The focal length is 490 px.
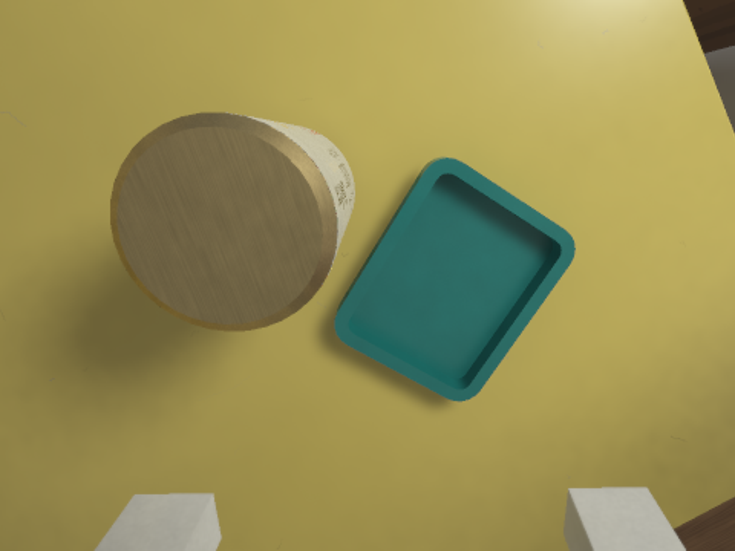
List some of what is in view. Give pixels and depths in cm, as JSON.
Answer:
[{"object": "can", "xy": [230, 218], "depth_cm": 14.5}, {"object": "tray", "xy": [452, 280], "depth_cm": 27.1}]

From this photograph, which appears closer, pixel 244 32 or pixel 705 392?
pixel 244 32

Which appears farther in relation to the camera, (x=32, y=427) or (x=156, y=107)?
(x=32, y=427)

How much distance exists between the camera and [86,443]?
12.07 inches

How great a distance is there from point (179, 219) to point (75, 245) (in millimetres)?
164

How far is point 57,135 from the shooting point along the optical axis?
25.9cm

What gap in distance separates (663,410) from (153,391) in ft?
1.03

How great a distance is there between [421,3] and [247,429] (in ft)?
0.84

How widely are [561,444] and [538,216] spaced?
0.15 m

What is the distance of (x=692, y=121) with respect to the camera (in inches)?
9.75

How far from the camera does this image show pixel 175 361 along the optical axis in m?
0.29

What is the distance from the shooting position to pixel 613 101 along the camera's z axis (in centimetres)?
24.6

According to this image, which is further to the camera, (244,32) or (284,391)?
(284,391)

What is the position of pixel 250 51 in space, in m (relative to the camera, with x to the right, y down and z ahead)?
(-0.057, -0.110, 0.246)

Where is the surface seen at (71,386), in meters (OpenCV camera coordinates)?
(-0.169, 0.064, 0.297)

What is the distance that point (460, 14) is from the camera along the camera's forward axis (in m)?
0.24

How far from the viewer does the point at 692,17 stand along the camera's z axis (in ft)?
2.27

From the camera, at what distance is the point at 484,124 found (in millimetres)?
251
